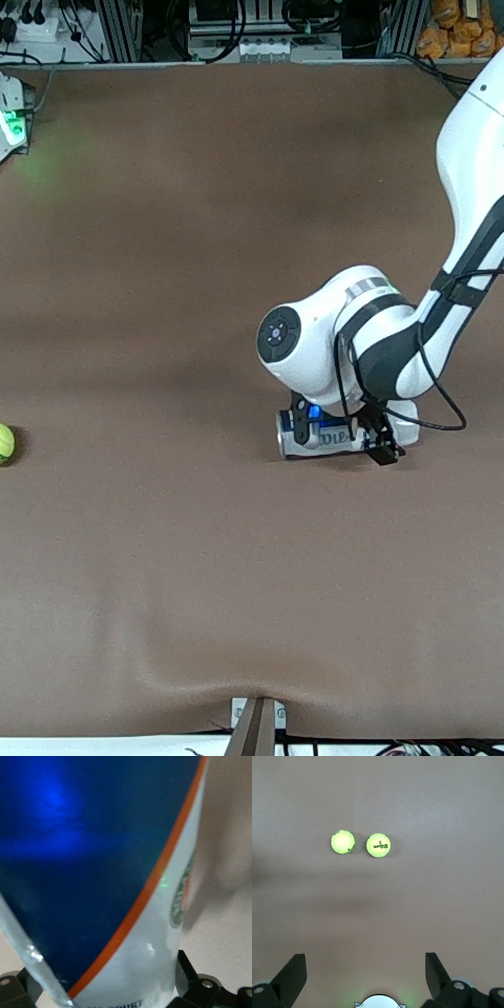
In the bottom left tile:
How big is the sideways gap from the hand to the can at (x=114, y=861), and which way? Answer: right by 0.2 inches
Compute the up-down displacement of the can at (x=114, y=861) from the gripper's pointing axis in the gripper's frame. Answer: up by 3.1 inches
